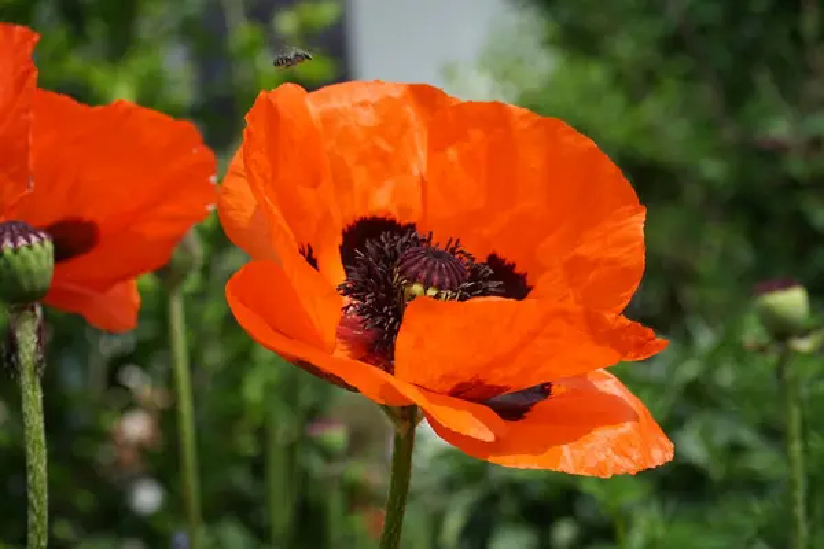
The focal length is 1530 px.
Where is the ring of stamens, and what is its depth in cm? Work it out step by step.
Location: (407, 282)
Edges: (344, 309), (473, 257)
Size in pixels = √((473 − 344)² + (309 − 257)²) = 139 px
True size ≈ 3.6 cm
Depth = focal length × true size / size in pixels = 1530 × 3.6 / 139 = 39.6 cm
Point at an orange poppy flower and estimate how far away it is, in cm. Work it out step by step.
Location: (449, 268)
Edges: (247, 132), (672, 449)
Size in pixels = √((672 − 247)² + (449 − 132)²) = 530 px
True size ≈ 12.6 cm
Depth = focal length × true size / size in pixels = 1530 × 12.6 / 530 = 36.4 cm
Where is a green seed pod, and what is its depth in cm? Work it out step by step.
Location: (783, 308)
Edges: (769, 283), (799, 335)
Size in pixels = √((799 − 769)² + (335 − 283)²) = 60 px
True size ≈ 2.0 cm
Depth = focal length × true size / size in pixels = 1530 × 2.0 / 60 = 51.0 cm
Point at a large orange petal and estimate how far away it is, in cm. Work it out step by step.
Location: (312, 341)
Edges: (232, 277), (490, 439)
Size in pixels = √((490 − 232)² + (439 − 277)²) = 305 px
True size ≈ 6.5 cm
Depth = focal length × true size / size in pixels = 1530 × 6.5 / 305 = 32.6 cm
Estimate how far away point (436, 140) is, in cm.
38.3
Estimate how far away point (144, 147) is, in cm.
39.9
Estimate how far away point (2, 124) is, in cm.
36.1
